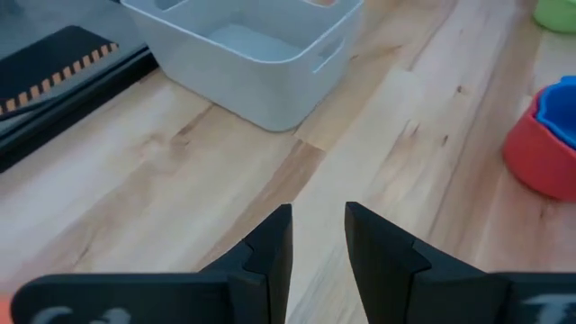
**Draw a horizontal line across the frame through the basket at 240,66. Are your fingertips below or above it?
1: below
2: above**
1

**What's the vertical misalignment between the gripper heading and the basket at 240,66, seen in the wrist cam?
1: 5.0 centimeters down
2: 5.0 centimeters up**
2

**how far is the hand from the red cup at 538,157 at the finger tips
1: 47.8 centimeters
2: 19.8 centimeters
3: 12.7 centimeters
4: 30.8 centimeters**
2

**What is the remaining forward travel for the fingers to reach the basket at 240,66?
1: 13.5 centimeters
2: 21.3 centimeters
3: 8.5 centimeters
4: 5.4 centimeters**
1

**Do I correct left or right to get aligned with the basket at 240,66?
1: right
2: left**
2

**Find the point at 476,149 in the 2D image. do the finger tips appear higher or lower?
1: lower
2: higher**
1

